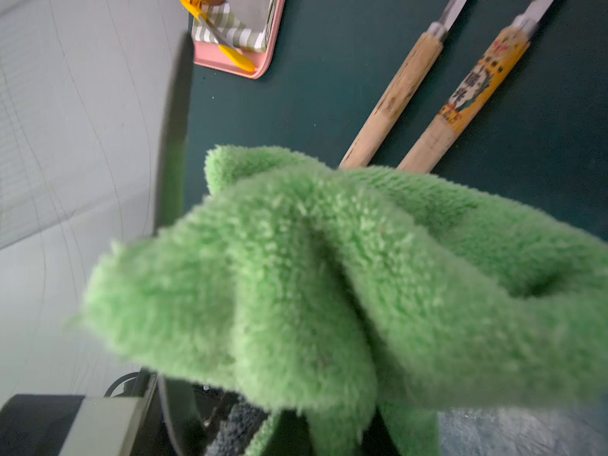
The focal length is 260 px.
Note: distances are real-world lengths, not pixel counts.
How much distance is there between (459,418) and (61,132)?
2.504ft

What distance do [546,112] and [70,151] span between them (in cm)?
75.3

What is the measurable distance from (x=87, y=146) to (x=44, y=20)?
20.6cm

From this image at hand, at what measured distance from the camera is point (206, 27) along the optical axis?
18.48 inches

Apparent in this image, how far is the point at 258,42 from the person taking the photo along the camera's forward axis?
0.383 m

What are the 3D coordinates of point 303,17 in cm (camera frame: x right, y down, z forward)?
(0.0, -25.8, 33.2)

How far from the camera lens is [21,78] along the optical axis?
1.620 feet

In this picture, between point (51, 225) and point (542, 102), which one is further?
point (51, 225)

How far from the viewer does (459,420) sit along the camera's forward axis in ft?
0.647

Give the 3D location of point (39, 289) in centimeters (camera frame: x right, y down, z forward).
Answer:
(-54.3, 11.7, 57.2)

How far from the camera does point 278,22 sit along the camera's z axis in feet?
1.177

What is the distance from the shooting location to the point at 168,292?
2.14 inches

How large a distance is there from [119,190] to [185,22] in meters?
0.408

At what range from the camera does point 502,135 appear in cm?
17.7

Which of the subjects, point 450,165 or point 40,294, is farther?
point 40,294

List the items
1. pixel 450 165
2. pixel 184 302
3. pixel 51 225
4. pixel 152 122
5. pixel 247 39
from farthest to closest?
1. pixel 152 122
2. pixel 51 225
3. pixel 247 39
4. pixel 450 165
5. pixel 184 302

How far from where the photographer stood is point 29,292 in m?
0.563
